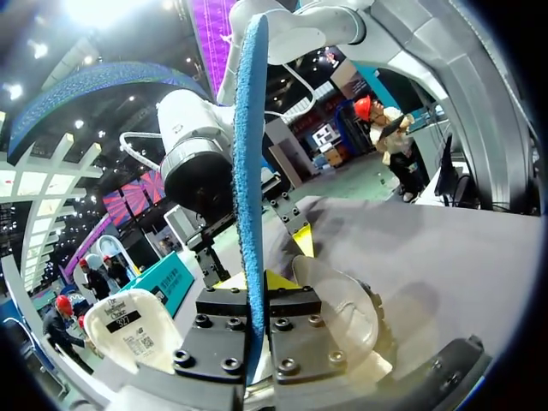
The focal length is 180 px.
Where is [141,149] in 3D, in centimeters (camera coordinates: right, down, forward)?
(-466.1, -207.1, 537.5)

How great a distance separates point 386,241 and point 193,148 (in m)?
0.279

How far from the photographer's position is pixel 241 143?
0.202 feet

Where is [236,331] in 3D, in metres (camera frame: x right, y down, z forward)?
(-0.012, 0.052, 0.061)

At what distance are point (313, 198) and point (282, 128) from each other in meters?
6.116

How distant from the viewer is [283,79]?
19.868 ft

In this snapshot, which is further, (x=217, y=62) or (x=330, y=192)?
(x=217, y=62)

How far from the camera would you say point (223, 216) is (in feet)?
0.673

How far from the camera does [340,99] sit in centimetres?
507.5

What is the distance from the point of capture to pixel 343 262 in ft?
0.851

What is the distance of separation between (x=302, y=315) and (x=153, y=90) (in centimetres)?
549.1

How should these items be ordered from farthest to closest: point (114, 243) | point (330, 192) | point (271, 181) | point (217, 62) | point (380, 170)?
point (114, 243) → point (217, 62) → point (330, 192) → point (380, 170) → point (271, 181)

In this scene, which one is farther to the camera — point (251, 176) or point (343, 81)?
point (343, 81)

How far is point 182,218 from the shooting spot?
687.5 cm

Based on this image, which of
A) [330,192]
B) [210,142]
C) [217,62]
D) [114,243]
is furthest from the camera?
[114,243]

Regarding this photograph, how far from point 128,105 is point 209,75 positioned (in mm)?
2590

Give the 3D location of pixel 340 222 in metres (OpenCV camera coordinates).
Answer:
(0.172, 0.040, 0.398)

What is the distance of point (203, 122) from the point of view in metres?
0.220

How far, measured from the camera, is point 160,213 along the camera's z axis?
6455 mm

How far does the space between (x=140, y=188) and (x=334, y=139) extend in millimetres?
7507

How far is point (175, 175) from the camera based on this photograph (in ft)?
0.458

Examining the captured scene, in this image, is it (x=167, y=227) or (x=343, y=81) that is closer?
(x=343, y=81)

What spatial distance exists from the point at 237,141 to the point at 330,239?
337 millimetres
